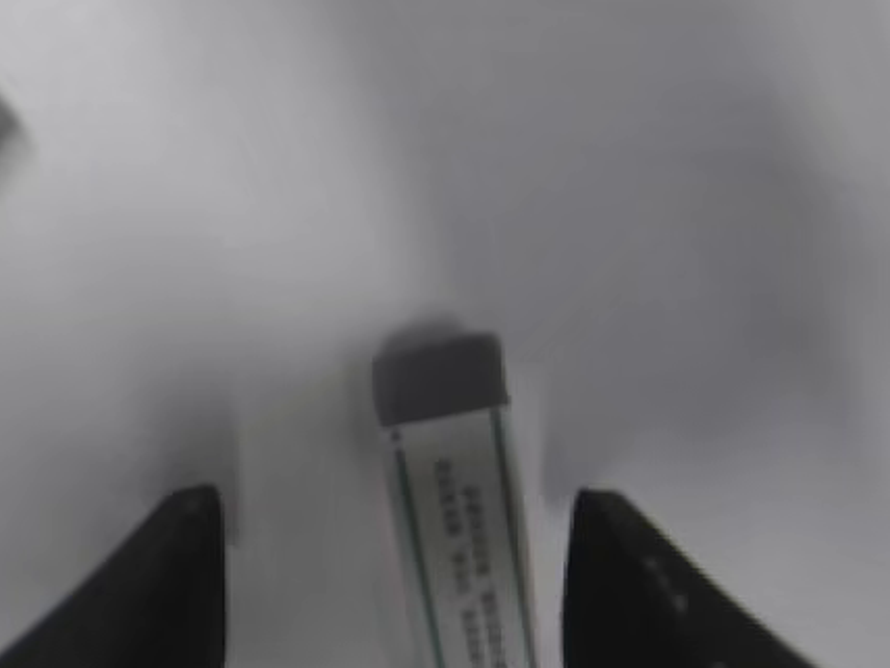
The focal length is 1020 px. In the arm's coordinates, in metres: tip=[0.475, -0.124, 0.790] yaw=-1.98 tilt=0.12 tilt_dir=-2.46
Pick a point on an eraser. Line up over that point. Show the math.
Eraser: pixel (456, 527)
Where the gripper would land: (383, 528)
Gap right in the picture ≈ 0.010 m
Gap up in the picture ≈ 0.000 m
Picture right, in the arm's axes = (cos(yaw), sin(yaw)) = (cos(-1.98), sin(-1.98)) = (-0.398, -0.917)
Picture up, in the arm's axes = (-sin(yaw), cos(yaw)) = (0.917, -0.398)
Move = gap right × picture right + gap up × picture up = 0.010 × (-0.398, -0.917) + 0.000 × (0.917, -0.398) = (-0.004, -0.009) m
Goal = tip + move = (0.475, -0.124) + (-0.004, -0.009) = (0.471, -0.133) m
Distance to move = √((-0.004)² + (-0.009)²) = 0.010 m
Lined up before the move (within 0.02 m)? 0.010 < 0.02, so yes
